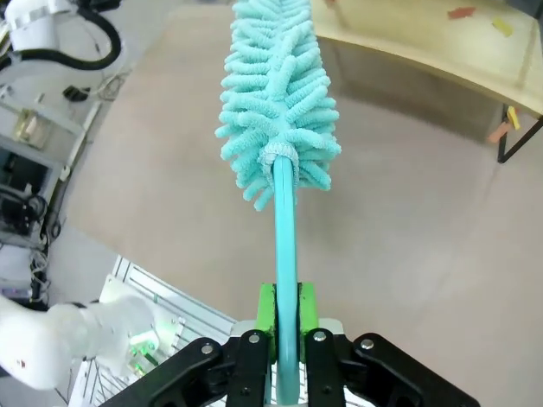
> Please report the distance between the lens and the duster at (276, 99). (Unit: inches)
Maybe 6.2 inches.
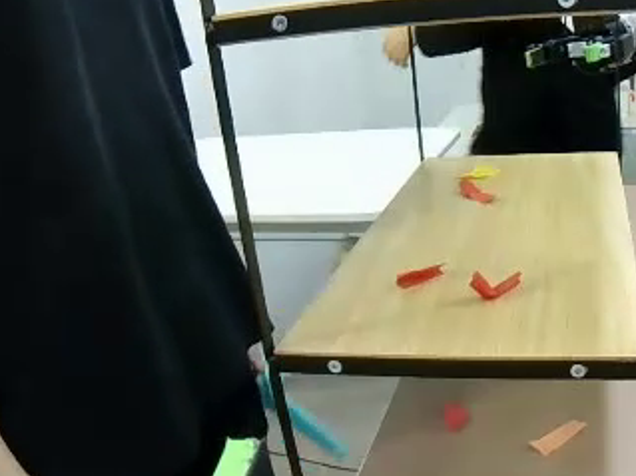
> Please report the distance between the lens and the point at (323, 208). (Unit: inches)
Maybe 46.9 inches.
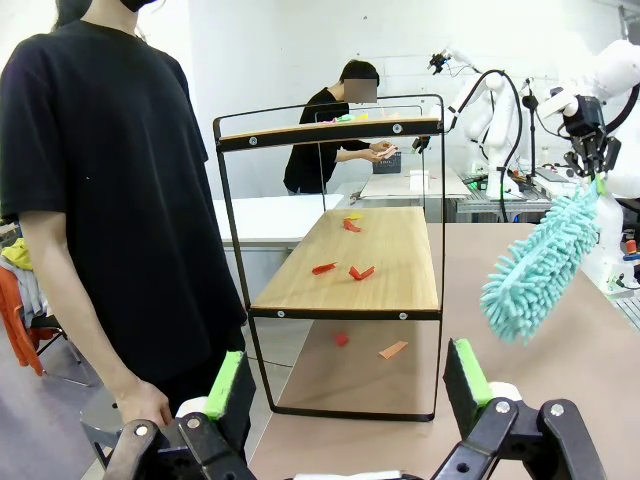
> Please report the distance between the lens and the point at (423, 35). (Unit: inches)
Maybe 113.5 inches.
